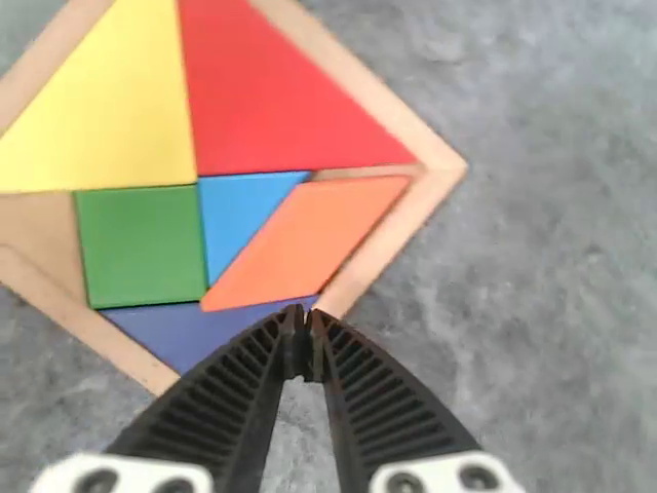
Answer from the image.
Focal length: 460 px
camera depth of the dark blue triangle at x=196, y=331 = 146 millimetres
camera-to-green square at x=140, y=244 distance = 141 millimetres
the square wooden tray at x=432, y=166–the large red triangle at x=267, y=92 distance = 57 millimetres
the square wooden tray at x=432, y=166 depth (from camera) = 150 millimetres
